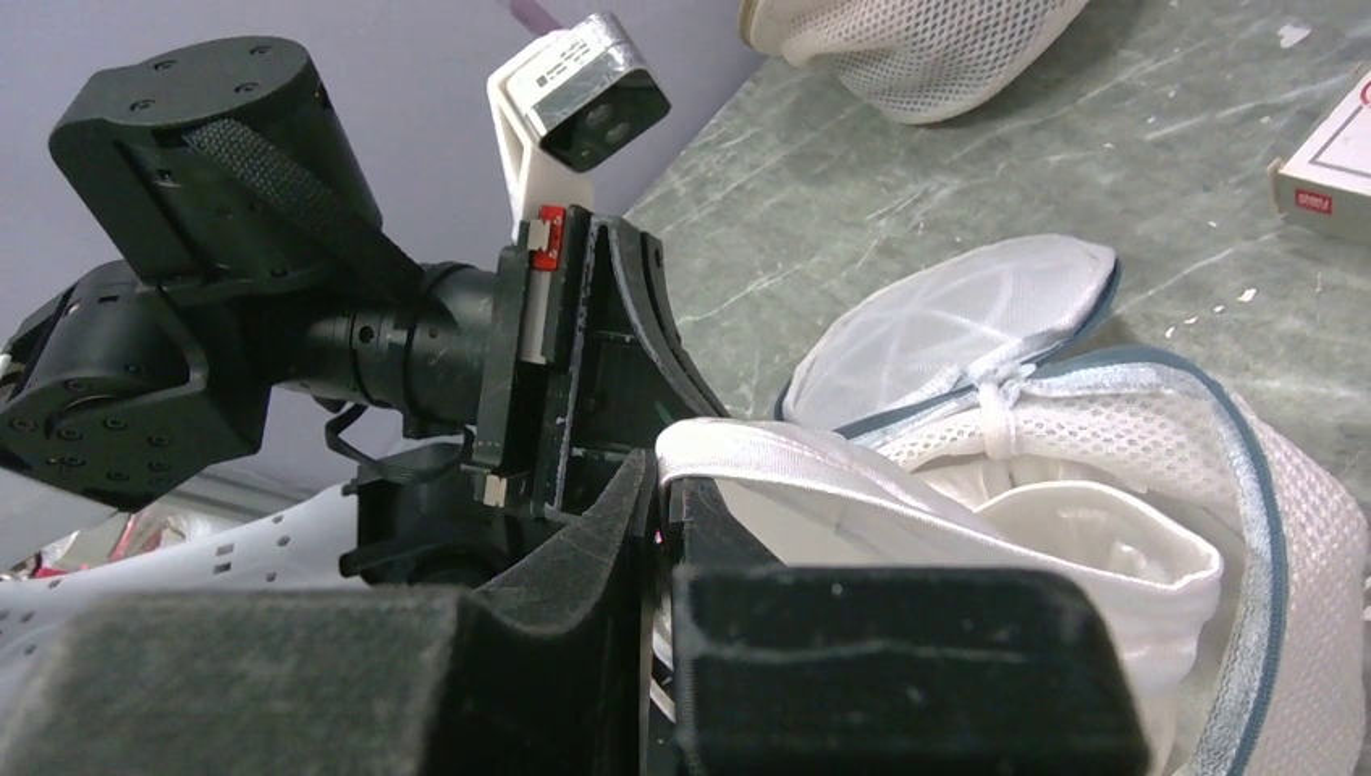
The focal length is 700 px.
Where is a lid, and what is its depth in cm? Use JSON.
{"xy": [983, 314], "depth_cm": 28.4}
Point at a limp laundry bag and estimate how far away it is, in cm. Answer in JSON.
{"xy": [864, 484], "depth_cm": 13.6}
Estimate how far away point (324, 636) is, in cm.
3.2
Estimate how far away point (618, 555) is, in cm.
8.9
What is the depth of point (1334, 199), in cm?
26.0
